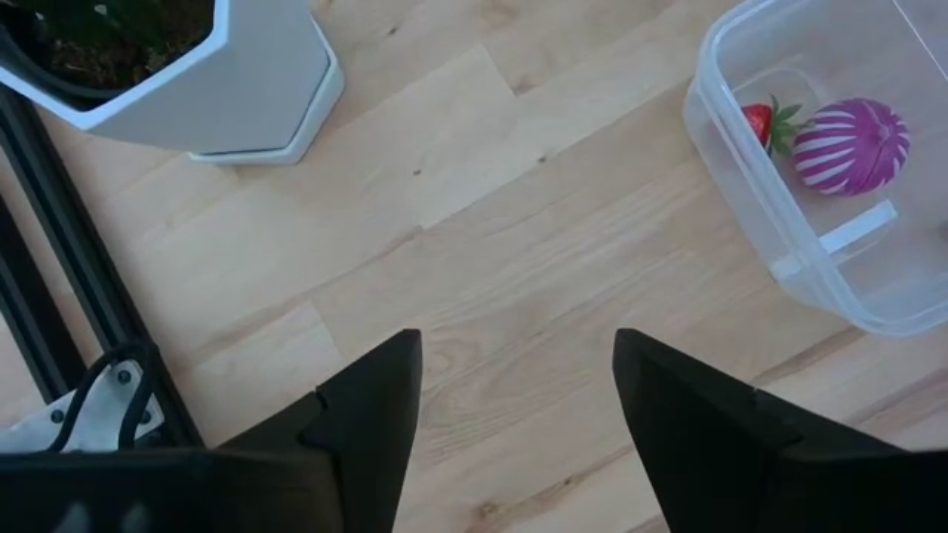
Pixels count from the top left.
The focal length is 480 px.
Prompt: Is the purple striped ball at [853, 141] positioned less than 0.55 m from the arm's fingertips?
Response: yes

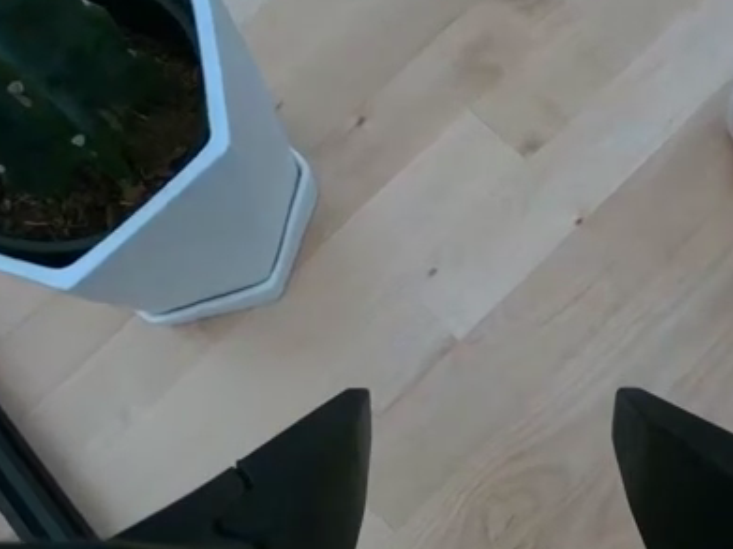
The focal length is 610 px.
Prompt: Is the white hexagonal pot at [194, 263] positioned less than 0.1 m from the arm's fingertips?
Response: no

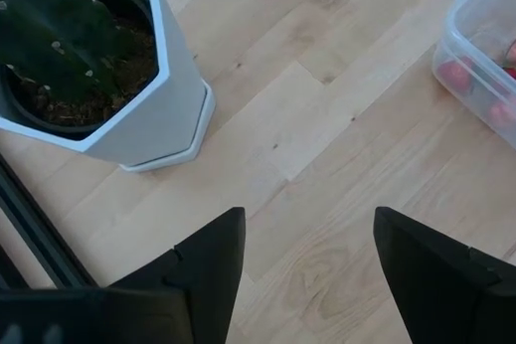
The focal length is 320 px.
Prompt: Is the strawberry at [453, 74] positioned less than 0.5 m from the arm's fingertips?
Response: yes

